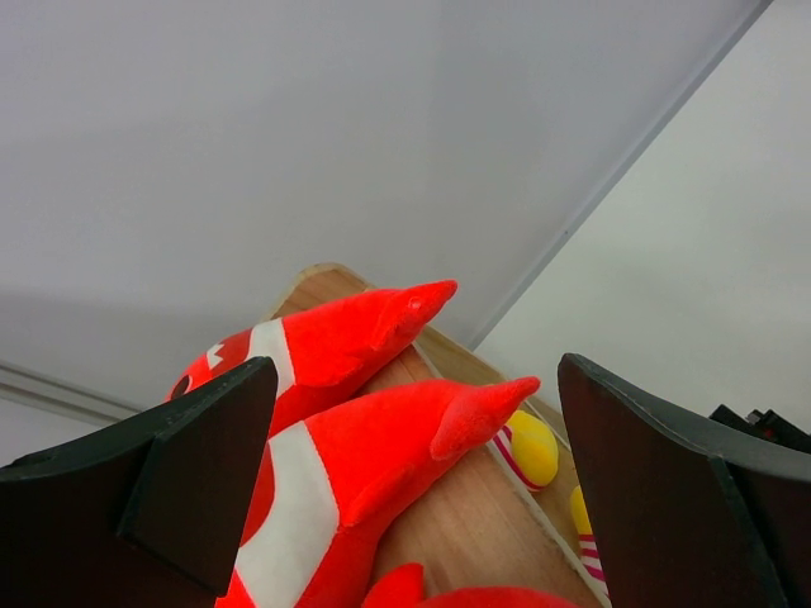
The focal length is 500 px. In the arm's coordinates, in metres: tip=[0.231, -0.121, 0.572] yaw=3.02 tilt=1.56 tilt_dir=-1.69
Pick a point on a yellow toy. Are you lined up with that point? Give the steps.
Yellow toy: at (525, 440)
Spot straight below the gripper: (794, 606)
Error right in the picture ≈ -0.113 m
Error up in the picture ≈ 0.105 m
Picture right, in the arm's axes = (cos(yaw), sin(yaw)) = (cos(3.02), sin(3.02)) = (-0.993, 0.121)
Picture up, in the arm's axes = (-sin(yaw), cos(yaw)) = (-0.121, -0.993)
Move = error right · picture right + error up · picture up = -0.113 · (-0.993, 0.121) + 0.105 · (-0.121, -0.993) = (0.100, -0.118) m
Target = tip + move = (0.231, -0.121) + (0.100, -0.118) = (0.331, -0.239) m
Length of the move = √(0.100² + (-0.118)²) = 0.155 m
Lined up (within 0.02 m)? 0.155 ≥ 0.02, so no
